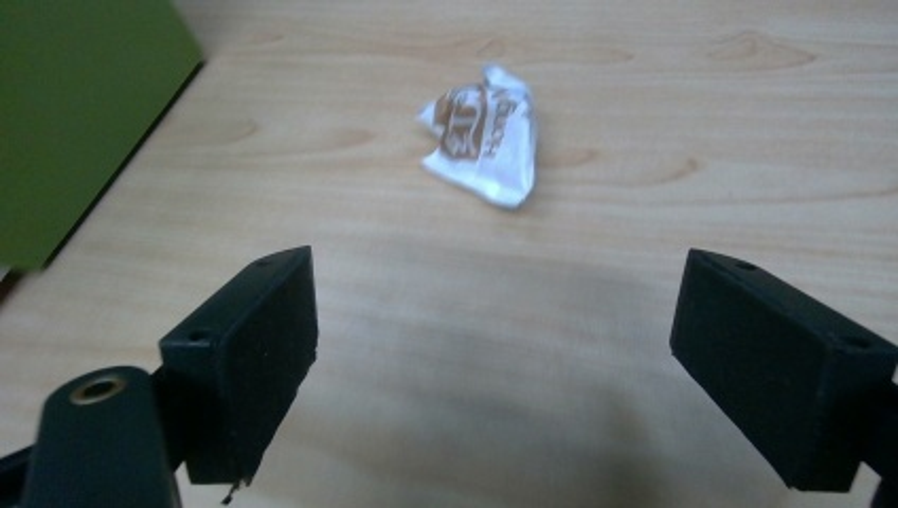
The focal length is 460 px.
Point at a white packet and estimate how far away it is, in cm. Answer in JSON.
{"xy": [481, 121], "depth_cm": 14.7}
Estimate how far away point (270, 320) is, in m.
0.074
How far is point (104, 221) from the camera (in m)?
0.168
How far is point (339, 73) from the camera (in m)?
0.203
